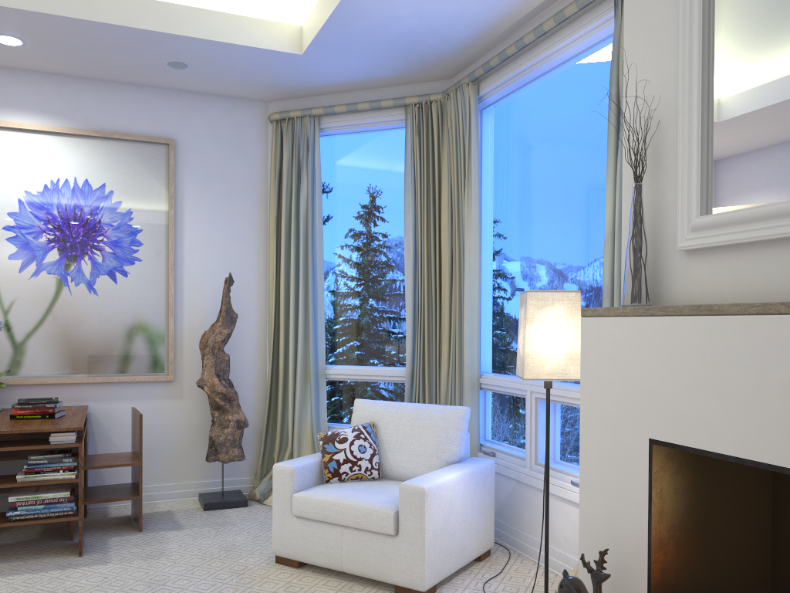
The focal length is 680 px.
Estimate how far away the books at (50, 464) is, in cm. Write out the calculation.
Edge pixels: (24, 465), (77, 463)
True span ~ 24.7 cm
Span in the image = sqrt((77 - 24)**2 + (465 - 463)**2) = 53 px
Distance = focal length * true span / span in the image = 680 * 24.7 / 53 = 316.9 cm
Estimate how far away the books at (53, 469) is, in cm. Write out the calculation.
Edge pixels: (22, 469), (77, 467)
True span ~ 25.8 cm
Span in the image = sqrt((77 - 22)**2 + (469 - 467)**2) = 55 px
Distance = focal length * true span / span in the image = 680 * 25.8 / 55 = 319.0 cm
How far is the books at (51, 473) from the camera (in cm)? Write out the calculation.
Edge pixels: (16, 475), (77, 471)
True span ~ 28.6 cm
Span in the image = sqrt((77 - 16)**2 + (475 - 471)**2) = 61 px
Distance = focal length * true span / span in the image = 680 * 28.6 / 61 = 318.8 cm
